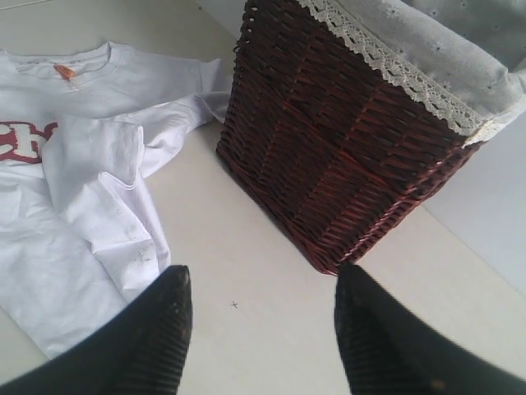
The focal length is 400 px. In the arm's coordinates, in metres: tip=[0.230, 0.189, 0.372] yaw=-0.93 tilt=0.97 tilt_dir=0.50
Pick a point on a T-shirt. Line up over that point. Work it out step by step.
T-shirt: at (75, 189)
Going straight down, the gripper lands: below the picture
Offset right in the picture ≈ -0.154 m
Offset up in the picture ≈ 0.230 m
Picture right, in the arm's axes = (cos(yaw), sin(yaw)) = (cos(-0.93), sin(-0.93)) = (0.598, -0.802)
Picture up, in the arm's axes = (-sin(yaw), cos(yaw)) = (0.802, 0.598)
Move = offset right × picture right + offset up × picture up = -0.154 × (0.598, -0.802) + 0.230 × (0.802, 0.598) = (0.092, 0.261) m
Target = tip + move = (0.230, 0.189) + (0.092, 0.261) = (0.322, 0.450) m
Length of the move = √(0.092² + 0.261²) = 0.277 m
Lined up before moving (within 0.02 m)? 0.277 ≥ 0.02, so no
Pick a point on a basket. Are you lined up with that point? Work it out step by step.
Basket: at (345, 140)
Going straight down, the gripper lands: below the picture
Offset right in the picture ≈ 0.133 m
Offset up in the picture ≈ 0.238 m
Picture right, in the arm's axes = (cos(yaw), sin(yaw)) = (cos(-0.93), sin(-0.93)) = (0.598, -0.802)
Picture up, in the arm's axes = (-sin(yaw), cos(yaw)) = (0.802, 0.598)
Move = offset right × picture right + offset up × picture up = 0.133 × (0.598, -0.802) + 0.238 × (0.802, 0.598) = (0.270, 0.036) m
Target = tip + move = (0.230, 0.189) + (0.270, 0.036) = (0.500, 0.225) m
Length of the move = √(0.270² + 0.036²) = 0.272 m
Lined up (within 0.02 m)? 0.272 ≥ 0.02, so no
